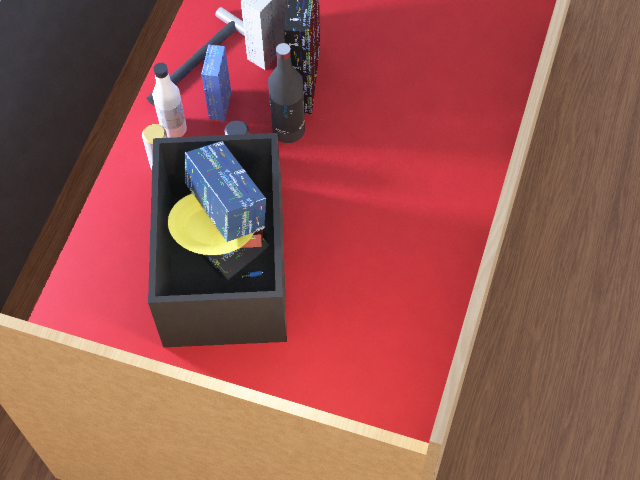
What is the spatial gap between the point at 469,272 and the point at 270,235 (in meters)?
0.44

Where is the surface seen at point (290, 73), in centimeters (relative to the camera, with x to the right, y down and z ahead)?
(-6.3, -35.7, 243.6)

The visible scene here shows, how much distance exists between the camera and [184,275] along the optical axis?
2.47 metres

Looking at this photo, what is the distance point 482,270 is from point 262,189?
0.77 m

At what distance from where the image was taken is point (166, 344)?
2376mm

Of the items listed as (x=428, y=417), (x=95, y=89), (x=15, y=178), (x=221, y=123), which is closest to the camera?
(x=428, y=417)

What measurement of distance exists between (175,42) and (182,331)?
2.655 feet

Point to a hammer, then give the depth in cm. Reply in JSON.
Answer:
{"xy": [200, 54], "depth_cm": 272.3}

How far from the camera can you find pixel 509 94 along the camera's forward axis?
2.69 m

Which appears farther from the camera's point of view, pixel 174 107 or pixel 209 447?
pixel 174 107

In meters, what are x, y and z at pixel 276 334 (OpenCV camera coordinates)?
(-0.090, 0.196, 2.355)

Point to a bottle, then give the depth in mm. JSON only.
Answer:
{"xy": [286, 98], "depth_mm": 2473}

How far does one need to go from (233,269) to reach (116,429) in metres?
0.41

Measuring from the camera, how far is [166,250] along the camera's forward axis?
2.41 metres

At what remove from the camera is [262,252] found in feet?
8.17

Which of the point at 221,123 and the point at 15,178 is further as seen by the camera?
the point at 15,178

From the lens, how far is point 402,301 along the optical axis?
243.2 cm

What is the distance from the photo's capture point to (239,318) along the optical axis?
2.28 meters

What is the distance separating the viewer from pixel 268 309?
2.25 m
